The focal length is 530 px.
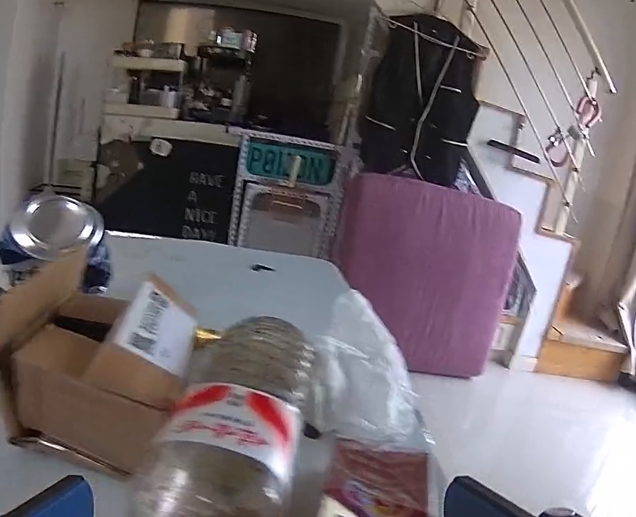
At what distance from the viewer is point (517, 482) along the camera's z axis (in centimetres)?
157.0

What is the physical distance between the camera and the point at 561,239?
2362 millimetres

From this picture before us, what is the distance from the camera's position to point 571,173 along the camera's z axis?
2.298 m

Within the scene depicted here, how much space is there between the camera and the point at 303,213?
219.8 cm

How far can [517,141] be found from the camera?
2201mm

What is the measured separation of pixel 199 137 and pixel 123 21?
803 mm

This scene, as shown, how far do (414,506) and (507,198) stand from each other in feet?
7.291

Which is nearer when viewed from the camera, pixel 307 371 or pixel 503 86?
pixel 307 371

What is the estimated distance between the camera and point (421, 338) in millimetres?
2162

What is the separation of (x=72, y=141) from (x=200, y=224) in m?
0.845

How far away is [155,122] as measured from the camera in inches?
83.20

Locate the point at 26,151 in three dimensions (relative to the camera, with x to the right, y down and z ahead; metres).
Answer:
(-1.309, -0.544, 2.157)

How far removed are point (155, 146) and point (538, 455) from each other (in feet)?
6.386

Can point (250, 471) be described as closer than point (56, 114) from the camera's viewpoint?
Yes

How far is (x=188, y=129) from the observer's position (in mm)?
2133

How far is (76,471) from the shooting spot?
0.240 metres

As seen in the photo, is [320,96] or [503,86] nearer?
[503,86]

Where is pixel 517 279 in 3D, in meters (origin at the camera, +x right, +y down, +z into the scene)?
(0.946, 0.073, 2.406)

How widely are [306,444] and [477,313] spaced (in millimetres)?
1992

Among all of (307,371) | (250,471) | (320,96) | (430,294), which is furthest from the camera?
(320,96)

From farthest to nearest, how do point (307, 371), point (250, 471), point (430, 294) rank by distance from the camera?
point (430, 294), point (307, 371), point (250, 471)

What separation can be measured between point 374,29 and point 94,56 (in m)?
1.321

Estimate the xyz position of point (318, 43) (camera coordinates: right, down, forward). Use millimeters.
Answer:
(21, -1053, 2450)
